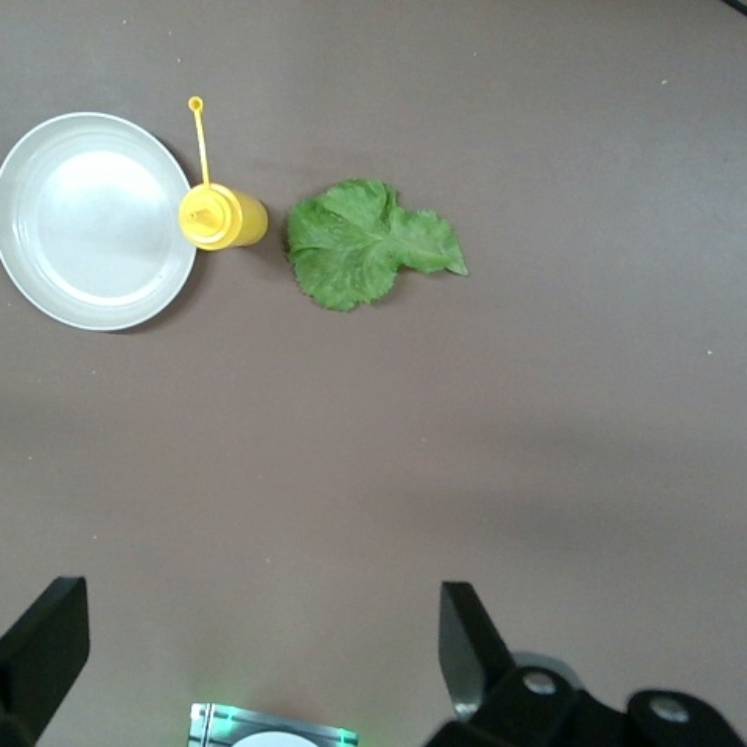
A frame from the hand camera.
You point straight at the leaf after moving 5.5 cm right and 14.1 cm up.
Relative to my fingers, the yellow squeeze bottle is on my left.
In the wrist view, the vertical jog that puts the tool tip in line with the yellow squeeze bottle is 14.1 cm up.
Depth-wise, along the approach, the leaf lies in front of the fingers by 41.4 cm.
